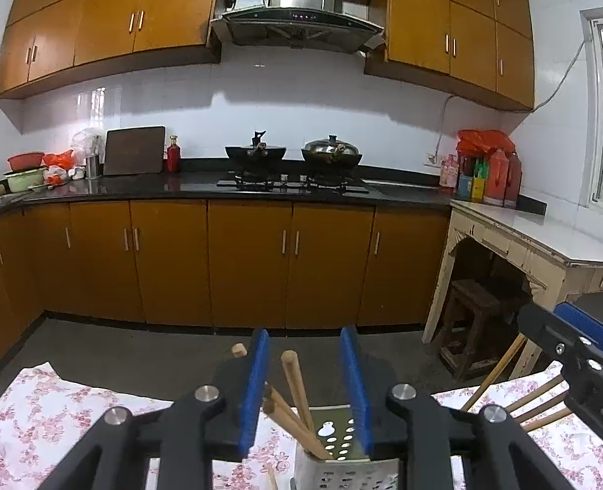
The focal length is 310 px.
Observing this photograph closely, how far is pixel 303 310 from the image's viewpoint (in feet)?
5.116

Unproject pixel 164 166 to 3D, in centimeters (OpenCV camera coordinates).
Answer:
(-85.7, -49.6, 174.4)

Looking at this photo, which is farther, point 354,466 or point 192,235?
point 192,235

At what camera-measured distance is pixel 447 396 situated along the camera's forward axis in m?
0.438

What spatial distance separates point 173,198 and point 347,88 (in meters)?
1.241

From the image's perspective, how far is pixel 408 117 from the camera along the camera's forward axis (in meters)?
1.824

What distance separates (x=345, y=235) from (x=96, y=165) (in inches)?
64.56

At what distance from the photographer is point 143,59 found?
1.338 metres

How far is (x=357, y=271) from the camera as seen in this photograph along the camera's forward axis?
150.8 cm

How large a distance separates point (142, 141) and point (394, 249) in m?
1.612

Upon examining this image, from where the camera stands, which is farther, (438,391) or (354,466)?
(438,391)

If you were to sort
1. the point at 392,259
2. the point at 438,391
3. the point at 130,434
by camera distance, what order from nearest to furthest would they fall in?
the point at 130,434
the point at 438,391
the point at 392,259

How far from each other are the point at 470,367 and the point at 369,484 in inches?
51.88

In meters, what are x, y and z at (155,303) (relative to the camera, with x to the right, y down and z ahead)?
(-0.766, 0.299, 1.455)

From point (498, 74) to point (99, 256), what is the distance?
252.3cm

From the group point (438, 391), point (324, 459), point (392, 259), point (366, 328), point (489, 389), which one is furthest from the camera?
point (366, 328)

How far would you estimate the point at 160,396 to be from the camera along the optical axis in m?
1.086

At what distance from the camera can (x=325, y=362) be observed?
142.8cm

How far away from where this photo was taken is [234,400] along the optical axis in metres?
0.079

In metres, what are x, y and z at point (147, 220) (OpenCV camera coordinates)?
(-0.718, -0.122, 1.302)

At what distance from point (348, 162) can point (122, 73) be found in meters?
1.583

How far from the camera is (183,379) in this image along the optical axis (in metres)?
1.208

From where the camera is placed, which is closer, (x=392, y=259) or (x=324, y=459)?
(x=324, y=459)
